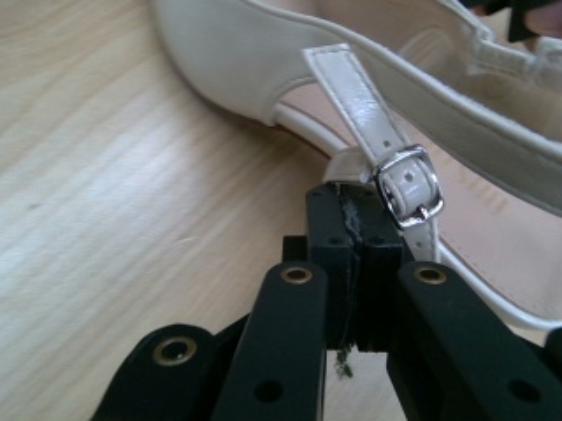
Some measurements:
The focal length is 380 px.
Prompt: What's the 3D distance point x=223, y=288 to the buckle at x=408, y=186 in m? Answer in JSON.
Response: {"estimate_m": 0.071}

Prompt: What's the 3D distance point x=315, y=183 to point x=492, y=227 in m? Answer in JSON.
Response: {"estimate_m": 0.100}

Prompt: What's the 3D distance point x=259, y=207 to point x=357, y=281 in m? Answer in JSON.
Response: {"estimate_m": 0.069}

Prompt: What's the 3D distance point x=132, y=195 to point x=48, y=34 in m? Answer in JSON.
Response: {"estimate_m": 0.064}

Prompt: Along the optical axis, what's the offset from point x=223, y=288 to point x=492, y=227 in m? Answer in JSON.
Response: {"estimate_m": 0.058}

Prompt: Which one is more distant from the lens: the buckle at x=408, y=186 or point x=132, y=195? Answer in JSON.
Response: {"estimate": "point x=132, y=195"}

